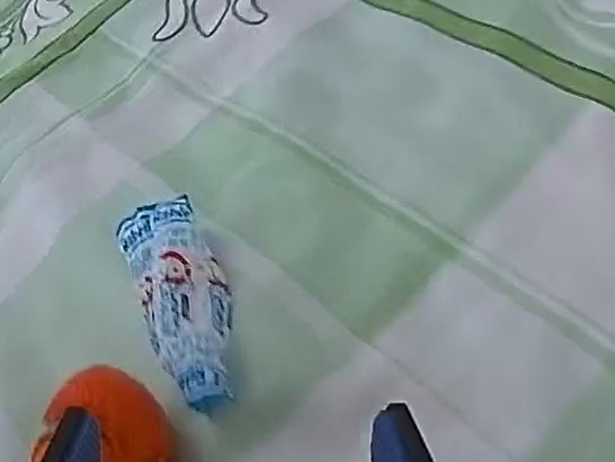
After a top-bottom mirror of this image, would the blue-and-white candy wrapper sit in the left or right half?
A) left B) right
A
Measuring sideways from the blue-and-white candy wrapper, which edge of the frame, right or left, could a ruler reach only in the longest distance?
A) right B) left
A
